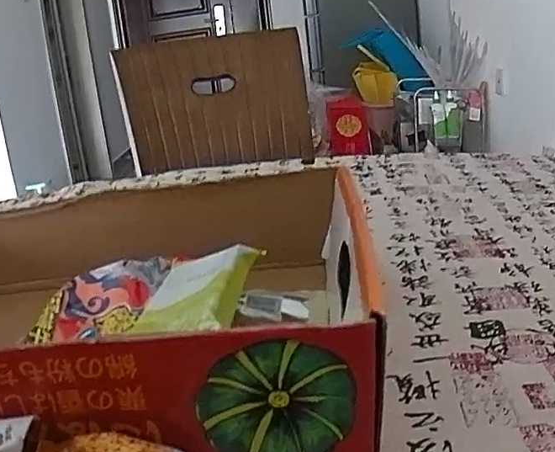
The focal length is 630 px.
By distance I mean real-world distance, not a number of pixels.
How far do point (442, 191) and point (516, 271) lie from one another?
205mm

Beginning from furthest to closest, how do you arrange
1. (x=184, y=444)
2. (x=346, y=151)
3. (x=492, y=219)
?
1. (x=346, y=151)
2. (x=492, y=219)
3. (x=184, y=444)

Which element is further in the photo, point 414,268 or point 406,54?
point 406,54

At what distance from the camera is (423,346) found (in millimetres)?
326

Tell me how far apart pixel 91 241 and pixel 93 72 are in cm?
389.1

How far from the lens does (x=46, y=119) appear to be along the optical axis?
10.899 ft

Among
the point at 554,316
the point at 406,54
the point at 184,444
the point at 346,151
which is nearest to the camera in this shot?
the point at 184,444

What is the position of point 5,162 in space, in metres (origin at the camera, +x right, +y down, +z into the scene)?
(-1.257, -0.352, 2.762)

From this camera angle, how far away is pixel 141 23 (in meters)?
4.67

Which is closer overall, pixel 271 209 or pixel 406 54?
pixel 271 209

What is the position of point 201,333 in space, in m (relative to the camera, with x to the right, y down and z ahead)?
(-0.026, 0.037, 0.211)

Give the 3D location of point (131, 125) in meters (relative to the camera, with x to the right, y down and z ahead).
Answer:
(-0.289, -0.212, 1.245)

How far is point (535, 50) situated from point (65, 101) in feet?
9.33

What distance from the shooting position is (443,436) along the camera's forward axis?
25.1 centimetres

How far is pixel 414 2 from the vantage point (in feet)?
9.79

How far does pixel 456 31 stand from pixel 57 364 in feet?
7.99

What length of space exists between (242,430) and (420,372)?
0.380ft

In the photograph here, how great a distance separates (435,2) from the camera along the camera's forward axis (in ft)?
8.64

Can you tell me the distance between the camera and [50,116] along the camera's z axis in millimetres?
3366

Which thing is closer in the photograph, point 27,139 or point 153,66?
point 153,66

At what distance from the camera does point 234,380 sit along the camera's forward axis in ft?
0.71

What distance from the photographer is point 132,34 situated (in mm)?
4681

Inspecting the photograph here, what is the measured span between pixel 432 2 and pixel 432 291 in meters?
2.59
